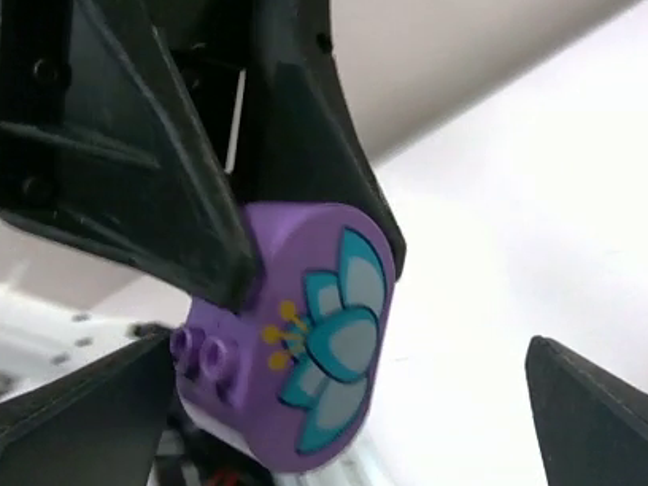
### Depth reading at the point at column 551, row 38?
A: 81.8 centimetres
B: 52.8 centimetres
A

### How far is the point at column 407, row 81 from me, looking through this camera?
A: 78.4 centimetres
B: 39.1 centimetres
A

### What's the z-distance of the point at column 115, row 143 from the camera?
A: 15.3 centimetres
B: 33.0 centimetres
A

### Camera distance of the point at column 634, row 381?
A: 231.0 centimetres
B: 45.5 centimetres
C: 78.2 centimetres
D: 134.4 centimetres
B

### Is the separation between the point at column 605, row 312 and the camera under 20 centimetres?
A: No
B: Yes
A

